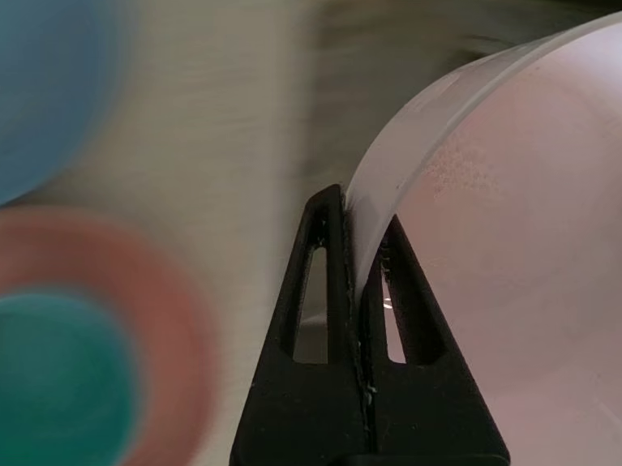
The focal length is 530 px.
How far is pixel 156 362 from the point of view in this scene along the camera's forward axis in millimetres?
318

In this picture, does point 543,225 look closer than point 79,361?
Yes

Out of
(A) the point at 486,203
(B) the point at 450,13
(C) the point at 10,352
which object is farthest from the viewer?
(B) the point at 450,13

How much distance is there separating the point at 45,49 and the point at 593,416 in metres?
0.309

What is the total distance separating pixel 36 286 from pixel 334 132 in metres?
0.345

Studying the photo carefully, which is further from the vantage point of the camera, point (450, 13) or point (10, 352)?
point (450, 13)

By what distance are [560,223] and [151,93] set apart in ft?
0.749

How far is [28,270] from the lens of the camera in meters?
0.292

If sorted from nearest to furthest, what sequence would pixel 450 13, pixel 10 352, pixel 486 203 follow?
1. pixel 486 203
2. pixel 10 352
3. pixel 450 13

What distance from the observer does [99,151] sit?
30.1cm

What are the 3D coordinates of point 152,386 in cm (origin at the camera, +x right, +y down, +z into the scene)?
(-9.7, 9.3, 31.8)

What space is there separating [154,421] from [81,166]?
0.159 meters

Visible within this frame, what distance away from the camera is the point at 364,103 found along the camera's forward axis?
0.558 m

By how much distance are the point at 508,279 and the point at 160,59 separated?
0.739ft

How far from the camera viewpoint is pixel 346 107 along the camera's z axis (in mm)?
555

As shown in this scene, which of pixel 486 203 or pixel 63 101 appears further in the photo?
pixel 63 101

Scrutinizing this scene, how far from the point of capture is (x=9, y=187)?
11.10 inches

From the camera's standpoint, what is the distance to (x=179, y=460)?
317 mm

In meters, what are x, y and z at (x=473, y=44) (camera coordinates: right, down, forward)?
(0.174, -0.203, 0.575)

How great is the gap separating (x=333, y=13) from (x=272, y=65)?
250mm

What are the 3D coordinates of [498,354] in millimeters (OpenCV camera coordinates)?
(68, 44, 194)

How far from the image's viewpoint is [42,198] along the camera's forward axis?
296mm

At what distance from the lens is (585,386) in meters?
0.191
